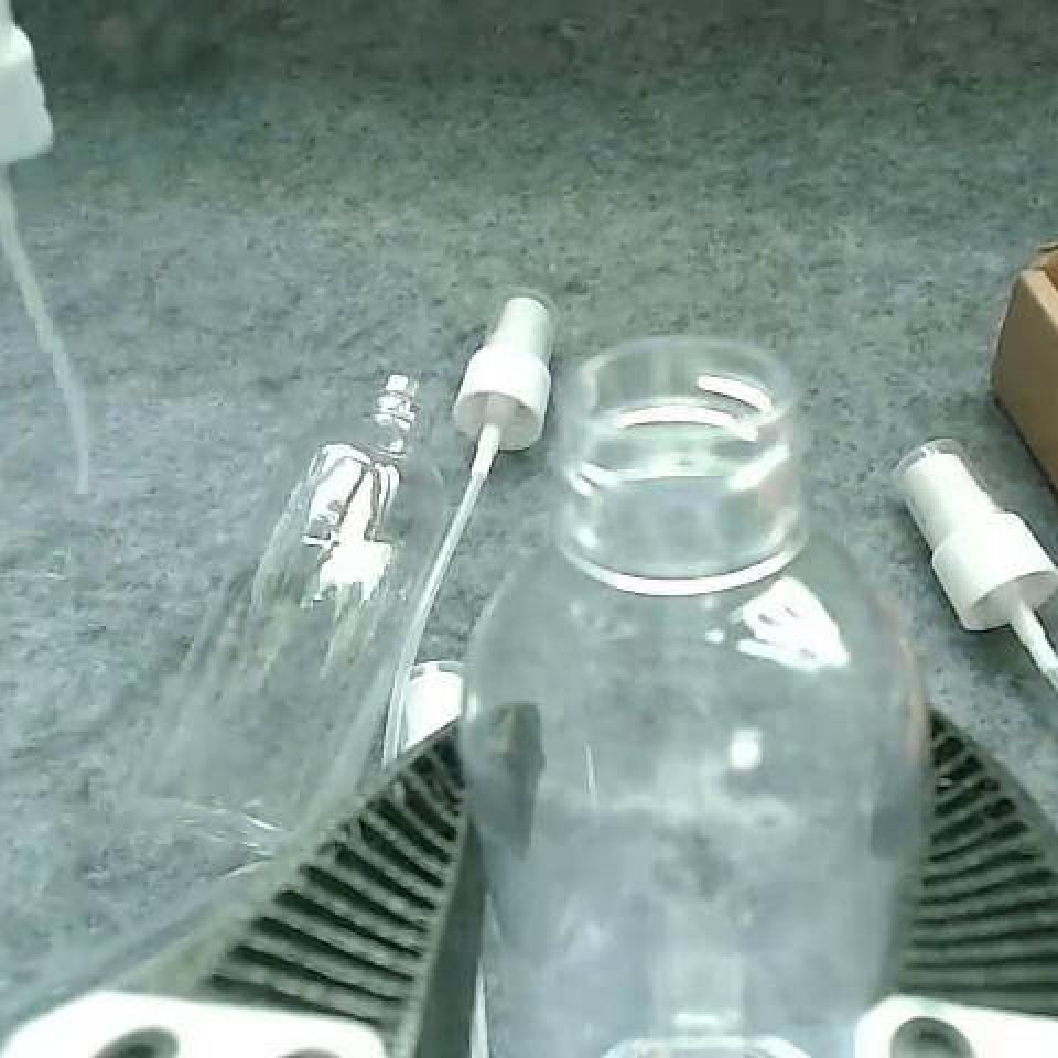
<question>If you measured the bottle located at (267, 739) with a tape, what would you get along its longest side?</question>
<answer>approximately 10 centimeters</answer>
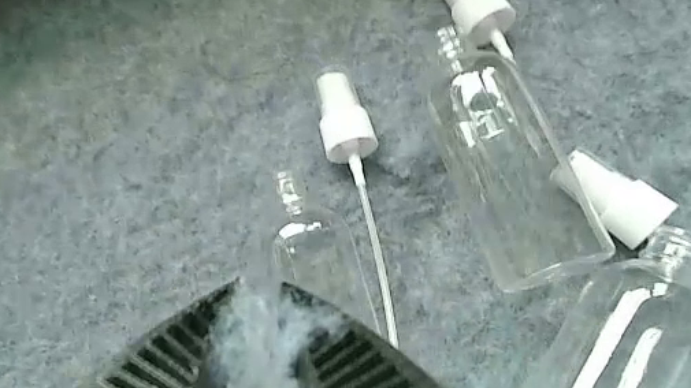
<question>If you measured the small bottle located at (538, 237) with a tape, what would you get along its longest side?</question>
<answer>approximately 11 centimeters</answer>
